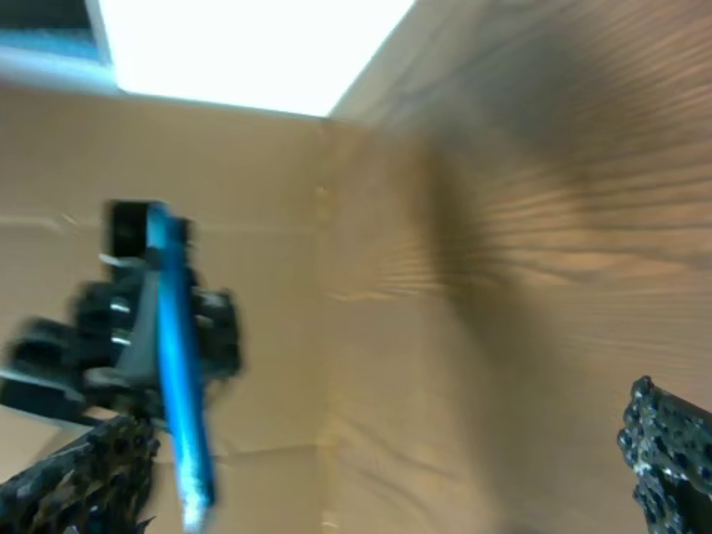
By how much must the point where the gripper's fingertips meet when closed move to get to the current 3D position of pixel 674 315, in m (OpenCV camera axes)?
(0.173, -0.008, 0.164)

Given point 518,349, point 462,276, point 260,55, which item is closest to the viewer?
point 518,349

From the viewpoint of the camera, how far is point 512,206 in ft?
1.29

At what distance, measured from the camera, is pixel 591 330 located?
0.31 meters

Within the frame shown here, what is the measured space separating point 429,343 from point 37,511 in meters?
0.47

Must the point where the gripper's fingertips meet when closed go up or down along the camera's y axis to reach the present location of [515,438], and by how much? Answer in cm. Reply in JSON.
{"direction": "down", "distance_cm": 10.4}

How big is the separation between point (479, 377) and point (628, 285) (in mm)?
177

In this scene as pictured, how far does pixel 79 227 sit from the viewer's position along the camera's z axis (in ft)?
2.49

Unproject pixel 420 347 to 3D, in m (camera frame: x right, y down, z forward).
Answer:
(0.072, 0.090, 0.536)

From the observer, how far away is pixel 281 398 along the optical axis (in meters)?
0.84

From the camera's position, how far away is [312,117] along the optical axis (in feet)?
2.97

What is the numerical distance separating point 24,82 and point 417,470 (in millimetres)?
804

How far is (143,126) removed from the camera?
80.2cm

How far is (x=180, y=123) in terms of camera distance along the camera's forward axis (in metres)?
0.82

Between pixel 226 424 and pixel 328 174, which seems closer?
pixel 226 424

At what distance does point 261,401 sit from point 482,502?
1.609 ft

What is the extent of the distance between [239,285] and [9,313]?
33.7 cm

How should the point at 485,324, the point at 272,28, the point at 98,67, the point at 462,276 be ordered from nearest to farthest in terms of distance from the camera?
the point at 485,324
the point at 462,276
the point at 272,28
the point at 98,67

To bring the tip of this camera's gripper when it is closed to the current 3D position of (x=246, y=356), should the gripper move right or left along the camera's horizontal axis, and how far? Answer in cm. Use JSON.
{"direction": "left", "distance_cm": 18.8}

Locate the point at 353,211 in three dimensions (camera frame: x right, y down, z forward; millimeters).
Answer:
(-3, -86, 746)

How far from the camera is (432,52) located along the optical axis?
0.52 metres

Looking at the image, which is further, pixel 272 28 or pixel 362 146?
pixel 362 146

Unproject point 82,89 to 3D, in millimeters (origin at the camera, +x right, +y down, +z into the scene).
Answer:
(-438, -284, 773)

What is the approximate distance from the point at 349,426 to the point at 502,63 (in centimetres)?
55.7

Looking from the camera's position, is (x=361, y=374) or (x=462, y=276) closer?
(x=462, y=276)

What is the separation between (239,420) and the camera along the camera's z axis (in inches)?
32.21

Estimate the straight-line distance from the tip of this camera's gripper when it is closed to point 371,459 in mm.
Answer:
617
